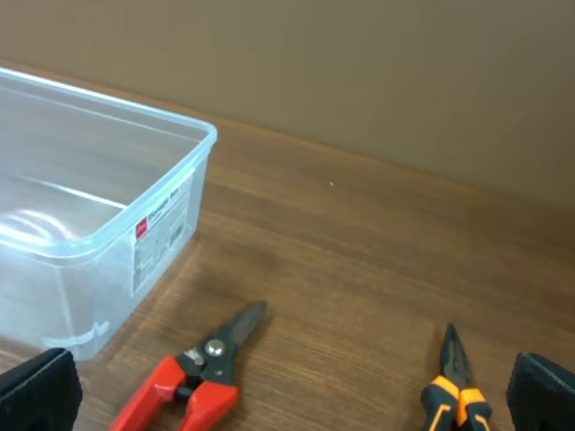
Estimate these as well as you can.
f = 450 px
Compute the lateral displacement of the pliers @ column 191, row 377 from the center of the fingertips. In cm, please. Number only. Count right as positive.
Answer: -6.1
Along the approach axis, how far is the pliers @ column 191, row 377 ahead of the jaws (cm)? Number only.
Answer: 12.3
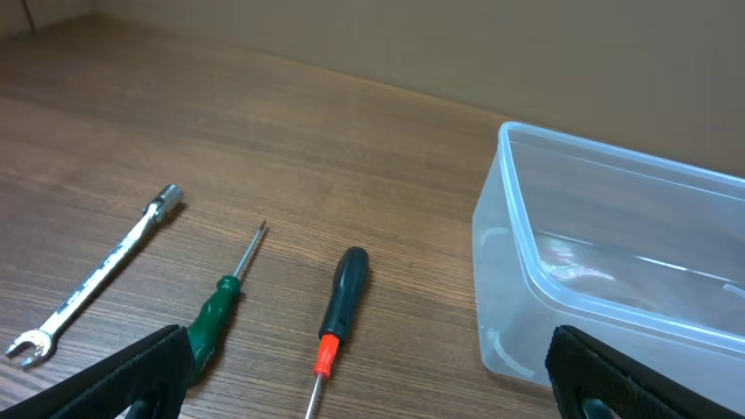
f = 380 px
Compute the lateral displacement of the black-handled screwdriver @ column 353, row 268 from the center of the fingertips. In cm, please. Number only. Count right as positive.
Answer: -1.4
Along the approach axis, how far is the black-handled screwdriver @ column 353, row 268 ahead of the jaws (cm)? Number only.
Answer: 15.3
